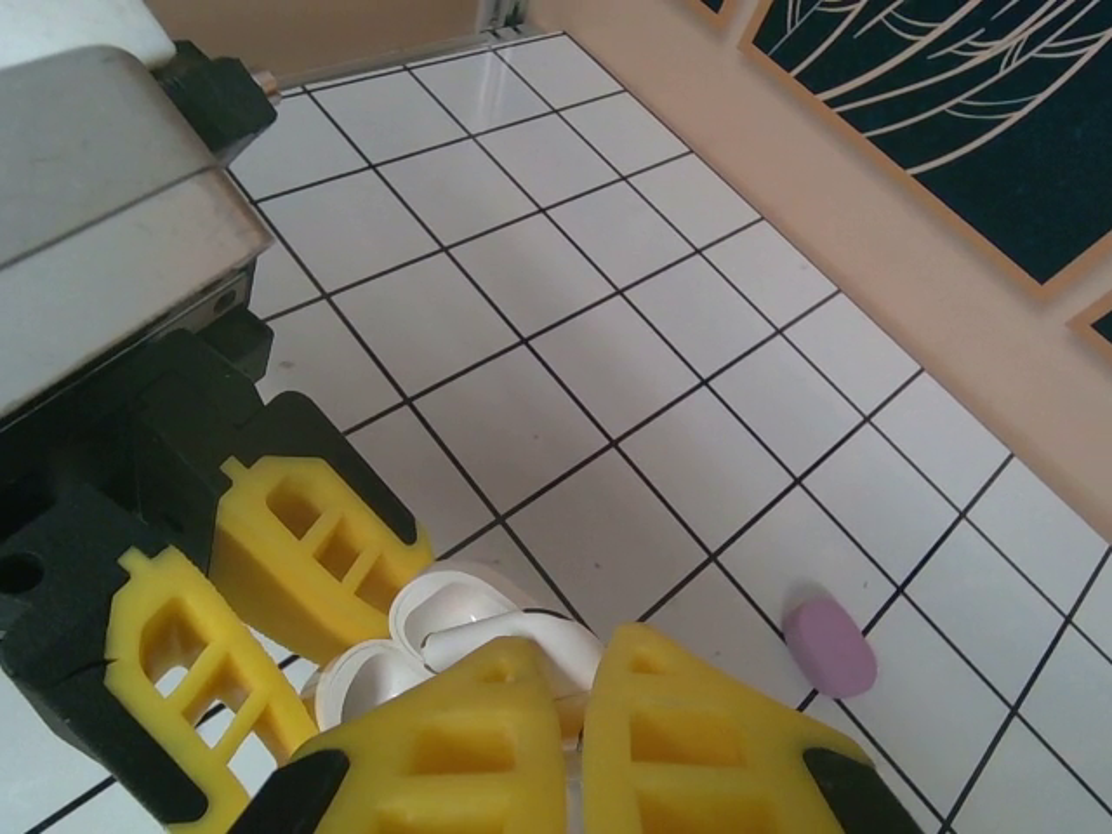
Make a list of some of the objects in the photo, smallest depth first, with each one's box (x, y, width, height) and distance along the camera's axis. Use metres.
white cup: [389, 561, 148, 98]; 0.123 m
white cup: [301, 639, 132, 92]; 0.124 m
purple sponge: [784, 598, 93, 100]; 0.411 m
framed picture: [742, 0, 370, 297]; 0.481 m
framed picture: [1070, 294, 42, 69]; 0.495 m

